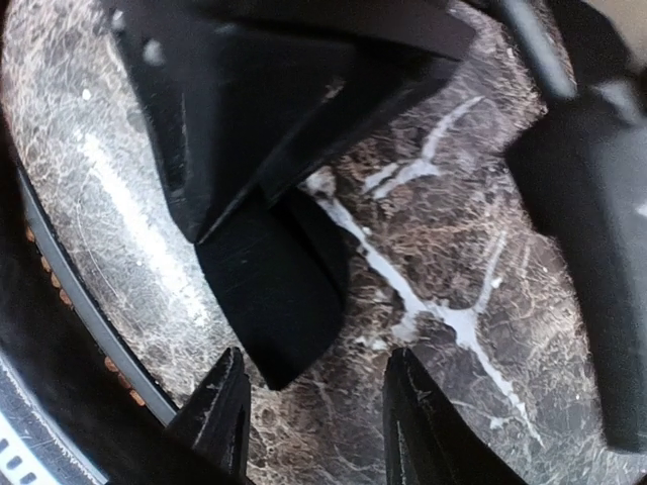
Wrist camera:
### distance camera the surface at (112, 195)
11.6 centimetres

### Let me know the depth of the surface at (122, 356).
11.7 centimetres

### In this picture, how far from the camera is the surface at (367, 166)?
12.7 centimetres

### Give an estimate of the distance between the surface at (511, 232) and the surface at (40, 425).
22.8 centimetres

